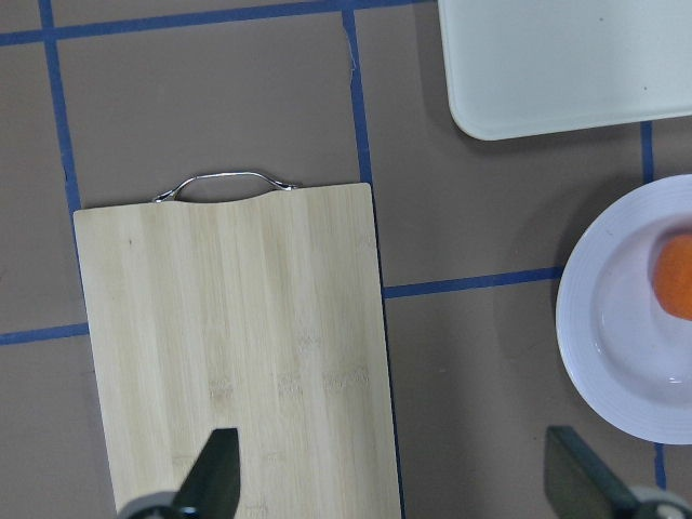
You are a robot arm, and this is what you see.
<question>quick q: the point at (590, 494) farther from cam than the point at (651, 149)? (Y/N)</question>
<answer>N</answer>
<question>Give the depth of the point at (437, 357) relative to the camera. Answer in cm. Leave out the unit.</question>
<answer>43.8</answer>
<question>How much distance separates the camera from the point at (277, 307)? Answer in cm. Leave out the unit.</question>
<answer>42.4</answer>
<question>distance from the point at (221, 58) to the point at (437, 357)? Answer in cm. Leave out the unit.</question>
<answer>31.0</answer>
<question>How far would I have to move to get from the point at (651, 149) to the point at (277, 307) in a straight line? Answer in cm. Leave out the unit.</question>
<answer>34.7</answer>
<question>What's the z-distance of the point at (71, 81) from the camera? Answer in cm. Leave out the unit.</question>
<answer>40.9</answer>
